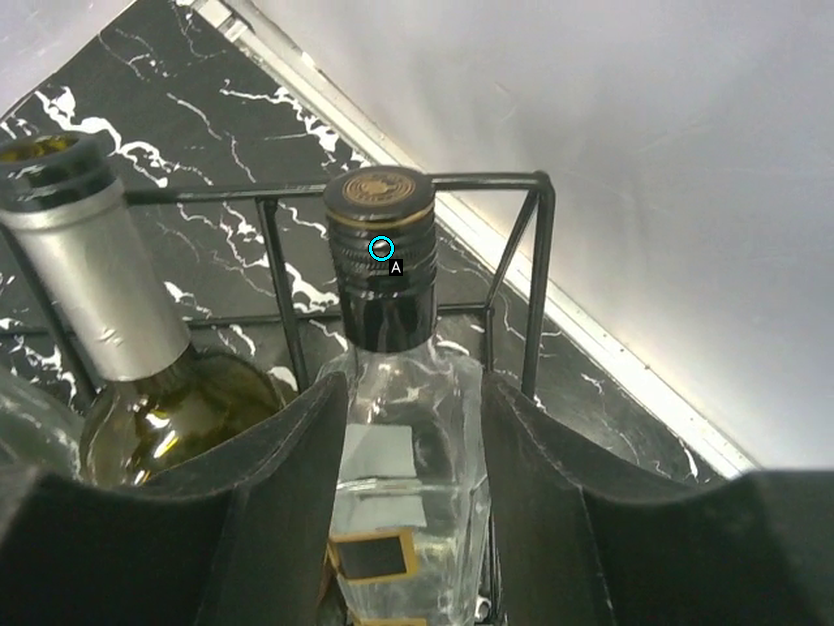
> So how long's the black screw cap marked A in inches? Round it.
2 inches.
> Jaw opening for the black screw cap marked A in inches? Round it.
1 inch.
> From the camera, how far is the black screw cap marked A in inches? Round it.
5 inches.
